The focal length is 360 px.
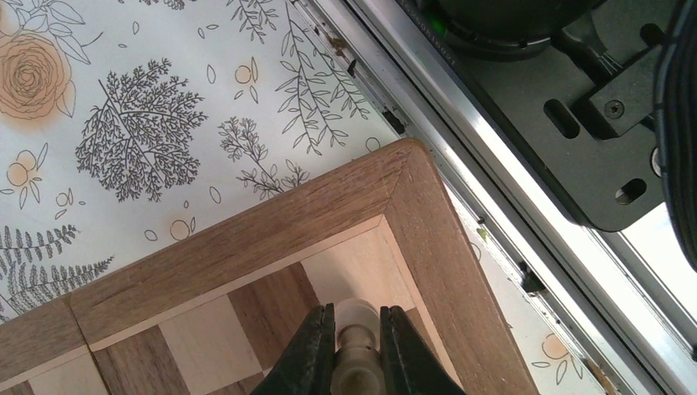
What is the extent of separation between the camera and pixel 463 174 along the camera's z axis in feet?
0.530

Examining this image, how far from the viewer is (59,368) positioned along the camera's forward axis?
134mm

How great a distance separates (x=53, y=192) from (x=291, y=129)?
114mm

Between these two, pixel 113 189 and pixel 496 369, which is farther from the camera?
pixel 113 189

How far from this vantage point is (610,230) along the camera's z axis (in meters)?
0.127

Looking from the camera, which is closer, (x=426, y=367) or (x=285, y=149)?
(x=426, y=367)

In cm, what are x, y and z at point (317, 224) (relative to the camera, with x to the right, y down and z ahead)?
(-1.1, 1.0, 12.3)

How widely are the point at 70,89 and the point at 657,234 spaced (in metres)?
0.251

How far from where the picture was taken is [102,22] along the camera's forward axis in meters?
0.154

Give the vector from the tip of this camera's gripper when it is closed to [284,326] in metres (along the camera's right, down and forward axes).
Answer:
(-0.025, 0.011, 0.030)

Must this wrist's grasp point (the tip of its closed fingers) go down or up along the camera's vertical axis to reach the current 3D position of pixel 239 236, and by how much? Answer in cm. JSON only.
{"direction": "up", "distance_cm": 2.0}

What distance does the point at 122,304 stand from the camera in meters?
0.131

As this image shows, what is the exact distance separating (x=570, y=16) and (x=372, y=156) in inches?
2.81

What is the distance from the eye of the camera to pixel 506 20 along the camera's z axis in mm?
106

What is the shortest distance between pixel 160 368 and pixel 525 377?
0.130m

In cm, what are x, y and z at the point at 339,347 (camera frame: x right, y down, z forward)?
(-0.3, 3.9, 9.1)

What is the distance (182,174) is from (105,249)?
50 millimetres

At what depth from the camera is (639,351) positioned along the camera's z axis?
153 millimetres

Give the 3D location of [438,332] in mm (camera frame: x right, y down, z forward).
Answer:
(30, 46, 121)

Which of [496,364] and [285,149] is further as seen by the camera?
[285,149]

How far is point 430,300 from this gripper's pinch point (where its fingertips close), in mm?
36

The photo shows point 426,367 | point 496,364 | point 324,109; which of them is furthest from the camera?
point 324,109

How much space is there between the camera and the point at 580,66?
0.126m

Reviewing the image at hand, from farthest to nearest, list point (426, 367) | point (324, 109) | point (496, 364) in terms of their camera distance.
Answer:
point (324, 109), point (496, 364), point (426, 367)

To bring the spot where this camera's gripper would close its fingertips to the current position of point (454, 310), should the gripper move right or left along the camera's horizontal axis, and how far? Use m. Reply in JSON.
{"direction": "right", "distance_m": 0.034}

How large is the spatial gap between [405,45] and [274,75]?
0.055 metres

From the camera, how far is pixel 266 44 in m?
0.148
